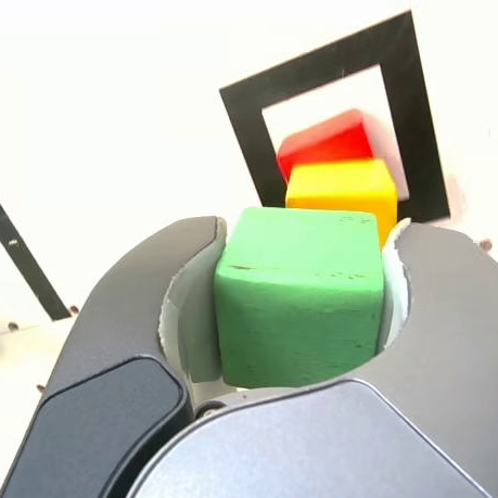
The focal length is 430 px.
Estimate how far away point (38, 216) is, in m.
0.286
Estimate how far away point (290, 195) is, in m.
0.165
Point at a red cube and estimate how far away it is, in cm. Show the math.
Location: (336, 138)
Edge pixels: (277, 156), (365, 132)
Span in the image = √((365 − 277)² + (156 − 132)²) = 91 px
Real span ≈ 3.9 cm
Depth = focal length × real span ÷ span in the image = 430 × 3.9 ÷ 91 = 18.4 cm
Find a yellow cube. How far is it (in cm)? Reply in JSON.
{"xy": [349, 184], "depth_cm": 16.3}
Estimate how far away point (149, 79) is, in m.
0.229
